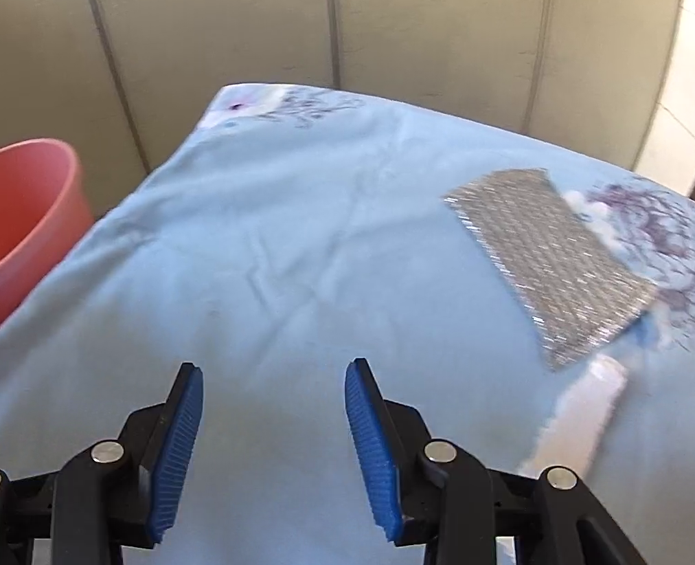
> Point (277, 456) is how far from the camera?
16.7 cm
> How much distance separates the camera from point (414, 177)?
27.8 cm
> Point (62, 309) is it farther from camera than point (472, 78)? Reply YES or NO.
NO
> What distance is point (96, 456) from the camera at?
6.8 cm
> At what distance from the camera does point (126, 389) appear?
17.9 cm
